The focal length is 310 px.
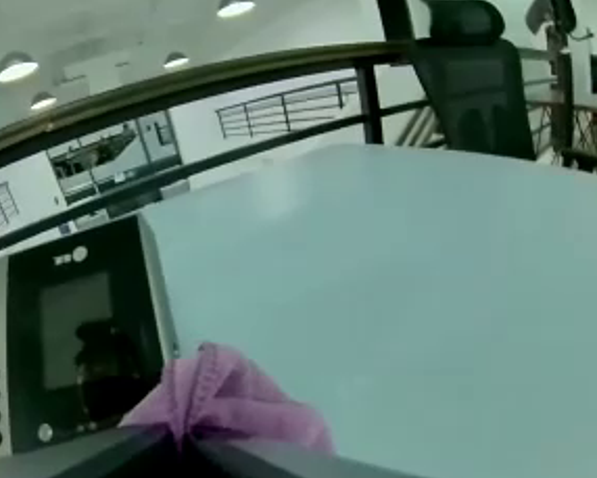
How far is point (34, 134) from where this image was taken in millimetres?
494

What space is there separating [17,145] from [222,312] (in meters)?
0.629

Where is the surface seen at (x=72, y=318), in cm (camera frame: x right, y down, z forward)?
(-11.3, 4.1, 12.7)

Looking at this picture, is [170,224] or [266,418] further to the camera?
[170,224]

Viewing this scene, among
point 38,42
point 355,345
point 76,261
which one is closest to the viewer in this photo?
point 76,261

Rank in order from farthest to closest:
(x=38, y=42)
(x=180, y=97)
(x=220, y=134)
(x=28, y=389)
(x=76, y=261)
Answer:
(x=220, y=134) > (x=38, y=42) > (x=180, y=97) > (x=76, y=261) > (x=28, y=389)

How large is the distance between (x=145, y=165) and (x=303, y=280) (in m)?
7.508

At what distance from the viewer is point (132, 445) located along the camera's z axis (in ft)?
0.227

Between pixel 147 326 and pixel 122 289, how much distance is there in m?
0.025

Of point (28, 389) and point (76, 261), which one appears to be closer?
point (28, 389)

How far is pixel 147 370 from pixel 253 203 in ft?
1.276

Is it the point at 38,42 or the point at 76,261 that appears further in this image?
the point at 38,42

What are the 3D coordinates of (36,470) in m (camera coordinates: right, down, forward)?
(-0.055, 0.054, 0.043)

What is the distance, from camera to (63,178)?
214.14 inches

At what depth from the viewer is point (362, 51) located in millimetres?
1003

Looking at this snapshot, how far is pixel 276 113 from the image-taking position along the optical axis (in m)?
5.769

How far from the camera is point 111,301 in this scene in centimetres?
13.5

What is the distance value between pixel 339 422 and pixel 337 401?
1.3cm

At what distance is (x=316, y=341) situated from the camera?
20.8cm

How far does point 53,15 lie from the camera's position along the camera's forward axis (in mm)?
2969

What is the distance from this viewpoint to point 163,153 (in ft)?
22.696

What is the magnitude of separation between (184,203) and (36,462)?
1.834 feet

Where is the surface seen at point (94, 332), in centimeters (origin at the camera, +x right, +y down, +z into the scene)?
(-9.7, 4.7, 12.6)
